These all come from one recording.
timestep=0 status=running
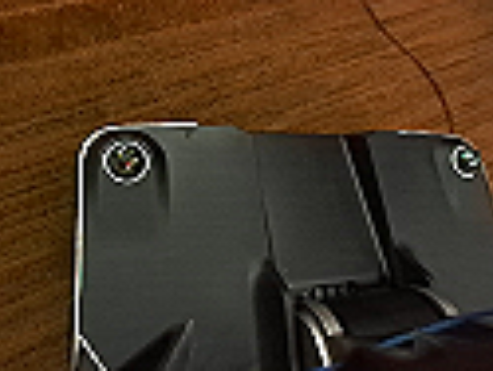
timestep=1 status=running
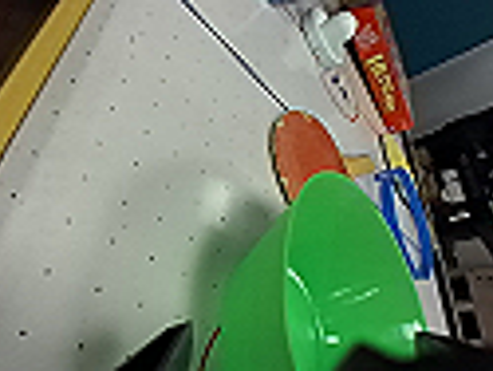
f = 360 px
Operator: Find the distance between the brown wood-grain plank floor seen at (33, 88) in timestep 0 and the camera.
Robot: 0.718 m.
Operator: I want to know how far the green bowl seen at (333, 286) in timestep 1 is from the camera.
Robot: 0.298 m.
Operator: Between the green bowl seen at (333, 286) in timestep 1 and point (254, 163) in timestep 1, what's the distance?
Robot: 0.122 m.
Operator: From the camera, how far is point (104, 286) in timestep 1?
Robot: 0.170 m.
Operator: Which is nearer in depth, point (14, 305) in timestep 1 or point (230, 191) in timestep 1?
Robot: Point (14, 305) in timestep 1.
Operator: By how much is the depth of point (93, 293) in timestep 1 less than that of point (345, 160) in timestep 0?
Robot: 0.405 m.
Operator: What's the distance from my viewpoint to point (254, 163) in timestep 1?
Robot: 0.311 m.
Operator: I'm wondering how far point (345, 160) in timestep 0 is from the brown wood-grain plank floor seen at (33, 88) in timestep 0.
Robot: 0.622 m.
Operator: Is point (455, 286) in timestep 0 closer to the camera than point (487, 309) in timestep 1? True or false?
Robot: True.
